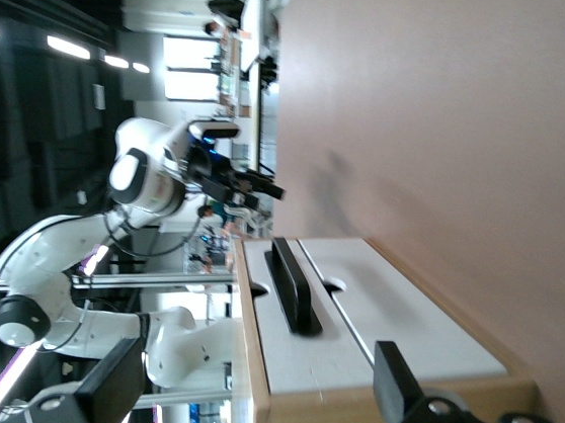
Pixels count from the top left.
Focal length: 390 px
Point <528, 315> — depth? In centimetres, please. About 29.5 cm
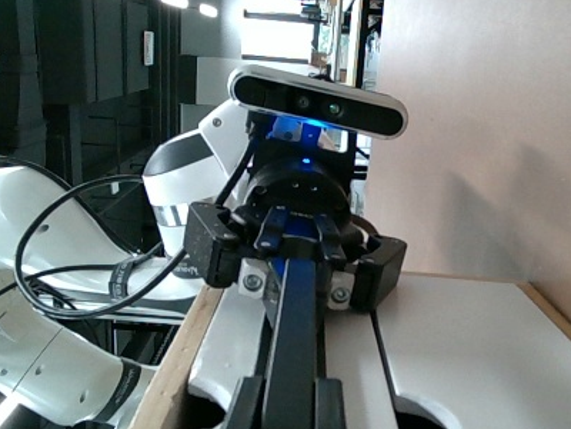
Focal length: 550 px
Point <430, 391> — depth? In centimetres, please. About 20.8 cm
